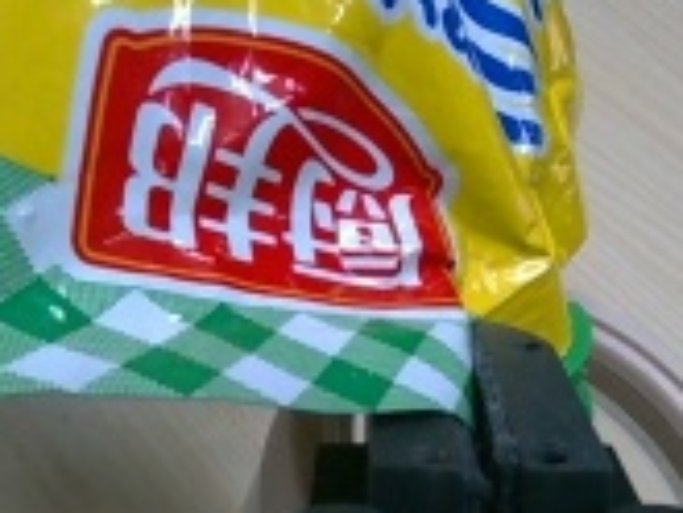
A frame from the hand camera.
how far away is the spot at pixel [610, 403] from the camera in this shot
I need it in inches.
6.0 in
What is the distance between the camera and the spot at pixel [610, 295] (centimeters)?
31.5 cm
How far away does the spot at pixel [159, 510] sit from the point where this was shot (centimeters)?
20.6 cm
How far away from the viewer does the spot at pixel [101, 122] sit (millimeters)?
84 mm
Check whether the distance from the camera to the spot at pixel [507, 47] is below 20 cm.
Yes
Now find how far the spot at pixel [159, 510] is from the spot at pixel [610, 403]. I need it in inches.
4.3 in
